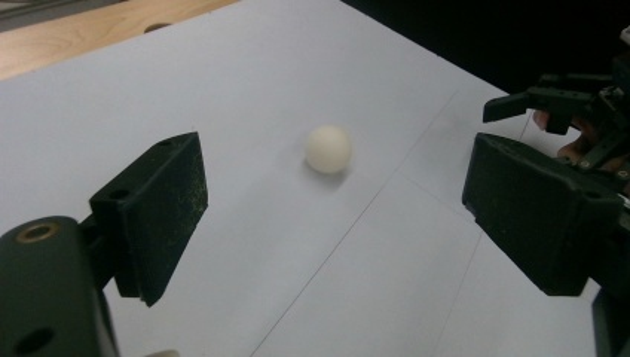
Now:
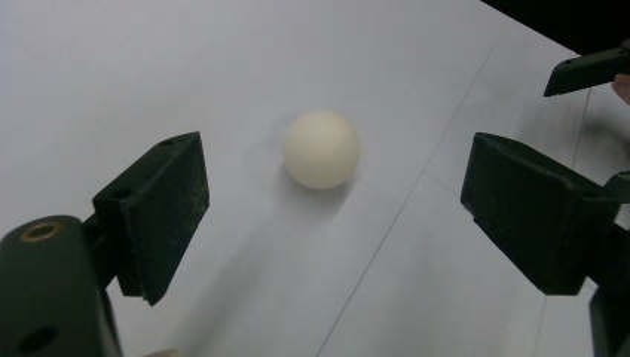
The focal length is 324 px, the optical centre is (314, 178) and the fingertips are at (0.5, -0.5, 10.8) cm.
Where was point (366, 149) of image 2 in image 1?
[358, 152]
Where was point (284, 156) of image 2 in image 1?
[306, 153]
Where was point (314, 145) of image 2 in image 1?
[324, 143]
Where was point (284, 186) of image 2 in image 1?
[305, 173]
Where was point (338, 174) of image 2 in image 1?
[338, 161]
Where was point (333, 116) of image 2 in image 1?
[336, 128]
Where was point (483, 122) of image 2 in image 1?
[442, 142]
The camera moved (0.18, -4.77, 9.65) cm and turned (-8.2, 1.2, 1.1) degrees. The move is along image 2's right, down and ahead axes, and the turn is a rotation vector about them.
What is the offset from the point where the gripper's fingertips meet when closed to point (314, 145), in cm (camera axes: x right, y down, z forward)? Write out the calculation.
Same point in image 1: (324, 143)
Lens distortion: small
Without the rotation = (324, 143) rotated by (8.2, -1.2, -1.1) degrees = (316, 95)
Parallax in y = 95 - 145 = -50 px
Pixels from centre = 95 - 178 = -83 px
Depth = (focal length * move down - pixels from centre * move ahead) / parallax = (324 * (-4.77) - (-83) * 9.65) / (-50) = (-1545.48 - (-800.95)) / (-50) = -744.53 / (-50) = 14.9 cm
Right of the camera = (x - centre x) * depth / focal length = (314 - 314) * 14.9 / 324 = 0.0 cm
Down from the camera = (y - centre y) * depth / focal length = (145 - 178) * 14.9 / 324 = -1.5 cm
From the fingertips = (right, down, depth) - fingertips = (0.0, -1.5, 14.9) - (0.5, -0.5, 10.8) = (-0.5, -1.0, 4.1) cm
Would the fingertips close on that exact spot? no
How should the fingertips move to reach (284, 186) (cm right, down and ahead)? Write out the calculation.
Same point in image 1: (305, 173)
Lens distortion: small
Without the rotation = (305, 173) rotated by (8.2, -1.2, -1.1) degrees = (297, 126)
Parallax in y = 126 - 186 = -60 px
Pixels from centre = 126 - 178 = -52 px
Depth = (focal length * move down - pixels from centre * move ahead) / parallax = (324 * (-4.77) - (-52) * 9.65) / (-60) = (-1545.48 - (-501.8)) / (-60) = -1043.68 / (-60) = 17.4 cm
Right of the camera = (x - centre x) * depth / focal length = (284 - 314) * 17.4 / 324 = -1.6 cm
Down from the camera = (y - centre y) * depth / focal length = (186 - 178) * 17.4 / 324 = 0.4 cm
From the fingertips = (right, down, depth) - fingertips = (-1.6, 0.4, 17.4) - (0.5, -0.5, 10.8) = (-2.1, 0.9, 6.6) cm
Would the fingertips close on that exact spot? no
